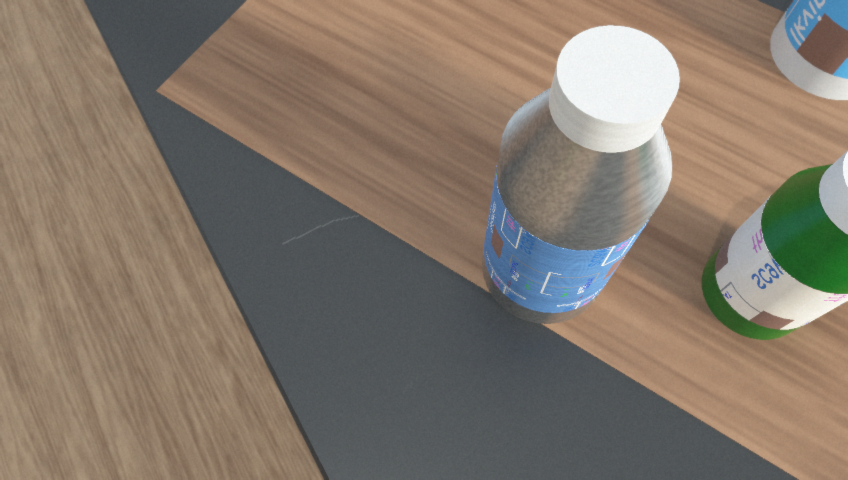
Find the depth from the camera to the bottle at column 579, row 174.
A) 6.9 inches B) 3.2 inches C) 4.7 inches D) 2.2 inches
A)
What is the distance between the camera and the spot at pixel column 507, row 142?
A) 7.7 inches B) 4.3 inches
A)
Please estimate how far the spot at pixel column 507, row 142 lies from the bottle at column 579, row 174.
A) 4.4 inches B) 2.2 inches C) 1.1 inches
C)
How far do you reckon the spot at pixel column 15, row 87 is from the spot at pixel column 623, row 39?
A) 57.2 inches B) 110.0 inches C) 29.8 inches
A)
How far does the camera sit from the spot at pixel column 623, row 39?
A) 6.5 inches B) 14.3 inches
A)
